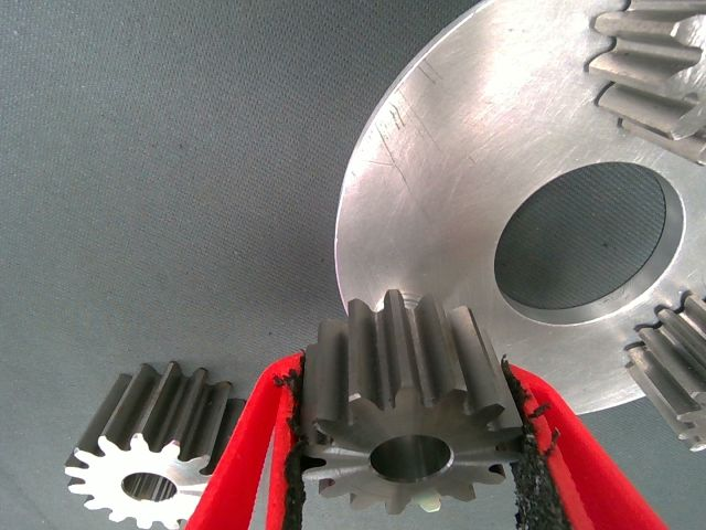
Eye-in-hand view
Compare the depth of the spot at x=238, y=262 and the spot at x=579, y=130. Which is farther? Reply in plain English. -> The spot at x=238, y=262 sits farther back.
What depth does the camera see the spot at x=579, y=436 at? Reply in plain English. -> The spot at x=579, y=436 sits about 7.1cm away.
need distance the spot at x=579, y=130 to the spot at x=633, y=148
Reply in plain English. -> About 1.5cm.
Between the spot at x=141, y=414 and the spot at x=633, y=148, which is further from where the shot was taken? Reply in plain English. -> The spot at x=141, y=414, I'd say.
